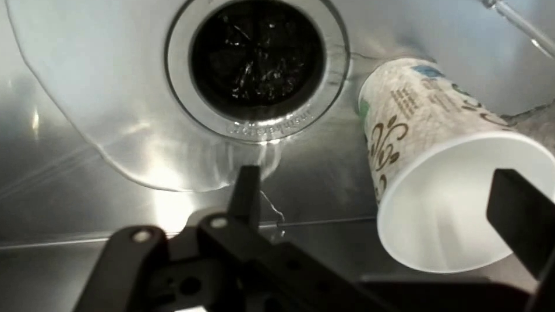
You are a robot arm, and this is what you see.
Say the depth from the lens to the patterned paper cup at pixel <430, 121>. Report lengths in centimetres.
20.0 centimetres
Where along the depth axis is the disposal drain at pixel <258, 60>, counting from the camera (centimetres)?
28.8 centimetres
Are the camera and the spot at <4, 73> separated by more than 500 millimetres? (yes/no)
No
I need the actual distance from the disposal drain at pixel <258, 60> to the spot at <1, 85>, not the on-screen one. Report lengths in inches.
6.3 inches
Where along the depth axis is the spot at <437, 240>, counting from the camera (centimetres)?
22.4 centimetres
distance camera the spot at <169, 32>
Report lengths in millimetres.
261 millimetres
